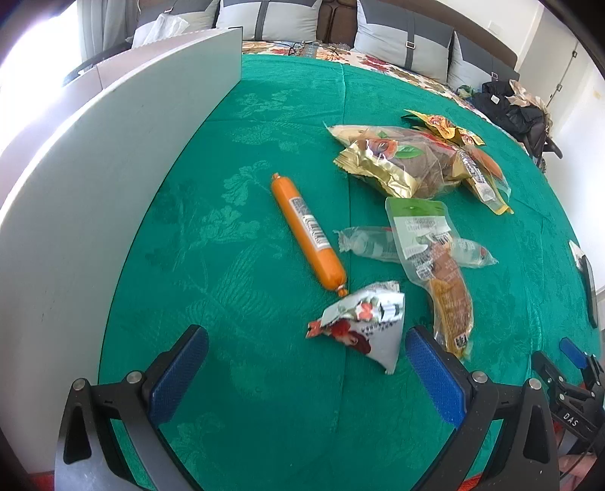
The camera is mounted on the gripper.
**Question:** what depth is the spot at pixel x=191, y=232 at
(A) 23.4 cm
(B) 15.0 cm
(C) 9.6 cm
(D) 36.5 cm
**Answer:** B

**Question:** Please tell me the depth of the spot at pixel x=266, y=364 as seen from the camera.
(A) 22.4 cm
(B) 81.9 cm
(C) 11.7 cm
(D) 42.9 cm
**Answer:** C

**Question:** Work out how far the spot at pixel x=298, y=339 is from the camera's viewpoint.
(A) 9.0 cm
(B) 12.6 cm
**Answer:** B

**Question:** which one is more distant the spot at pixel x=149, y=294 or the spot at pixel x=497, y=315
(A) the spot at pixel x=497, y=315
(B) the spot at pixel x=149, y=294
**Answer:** A

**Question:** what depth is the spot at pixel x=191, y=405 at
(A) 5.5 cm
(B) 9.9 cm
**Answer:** B

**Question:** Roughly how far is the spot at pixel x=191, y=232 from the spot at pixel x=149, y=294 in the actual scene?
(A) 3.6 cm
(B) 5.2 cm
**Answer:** B

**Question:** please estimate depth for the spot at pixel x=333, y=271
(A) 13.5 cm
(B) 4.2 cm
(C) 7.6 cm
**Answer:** A

